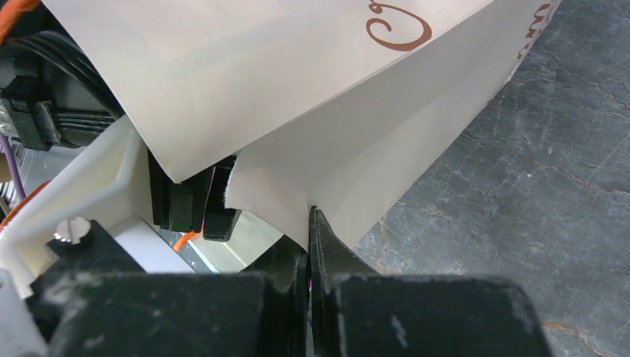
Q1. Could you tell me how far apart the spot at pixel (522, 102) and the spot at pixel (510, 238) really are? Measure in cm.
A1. Approx. 11.5 centimeters.

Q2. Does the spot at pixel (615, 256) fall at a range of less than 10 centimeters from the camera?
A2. No.

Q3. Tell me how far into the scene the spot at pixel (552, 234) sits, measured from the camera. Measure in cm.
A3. Approx. 25.8 centimeters.

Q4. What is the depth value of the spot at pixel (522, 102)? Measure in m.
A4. Approx. 0.266 meters.

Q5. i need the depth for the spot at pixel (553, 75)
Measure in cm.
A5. Approx. 25.5 centimeters.

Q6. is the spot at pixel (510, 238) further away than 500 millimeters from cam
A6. No.

